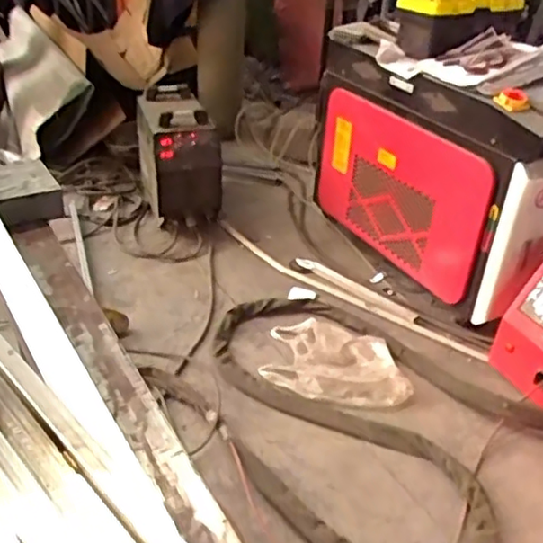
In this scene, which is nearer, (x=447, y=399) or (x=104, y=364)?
(x=104, y=364)

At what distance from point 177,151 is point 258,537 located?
147.5 cm

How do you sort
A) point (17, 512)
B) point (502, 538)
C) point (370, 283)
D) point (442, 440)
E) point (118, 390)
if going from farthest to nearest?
1. point (370, 283)
2. point (442, 440)
3. point (502, 538)
4. point (118, 390)
5. point (17, 512)

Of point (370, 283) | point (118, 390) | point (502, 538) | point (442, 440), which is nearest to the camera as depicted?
point (118, 390)

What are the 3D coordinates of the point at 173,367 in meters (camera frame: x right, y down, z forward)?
(-0.274, 0.269, 1.805)

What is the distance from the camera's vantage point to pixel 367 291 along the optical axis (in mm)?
2227

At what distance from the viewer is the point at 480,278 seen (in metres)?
1.90

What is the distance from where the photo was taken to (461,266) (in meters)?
2.06

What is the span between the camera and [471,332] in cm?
205.6

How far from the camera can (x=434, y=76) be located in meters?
1.92

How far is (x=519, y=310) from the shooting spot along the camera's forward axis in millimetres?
1787

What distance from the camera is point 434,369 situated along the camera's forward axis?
1867 millimetres

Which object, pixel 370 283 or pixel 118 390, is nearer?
pixel 118 390

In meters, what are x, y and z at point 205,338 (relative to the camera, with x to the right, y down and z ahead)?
(-0.199, 0.202, 1.939)

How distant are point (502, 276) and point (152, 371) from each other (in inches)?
40.57

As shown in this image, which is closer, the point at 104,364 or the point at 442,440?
the point at 104,364

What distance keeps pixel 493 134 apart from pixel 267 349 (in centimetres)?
87.3

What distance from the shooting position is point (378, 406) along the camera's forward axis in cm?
170.2

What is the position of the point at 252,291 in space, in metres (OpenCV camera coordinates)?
(-0.065, 0.068, 2.163)

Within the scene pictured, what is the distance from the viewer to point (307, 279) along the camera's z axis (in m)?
2.29

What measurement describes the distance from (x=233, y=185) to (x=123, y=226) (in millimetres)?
502

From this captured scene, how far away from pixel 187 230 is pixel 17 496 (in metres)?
2.02

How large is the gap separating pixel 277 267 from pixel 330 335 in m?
0.48
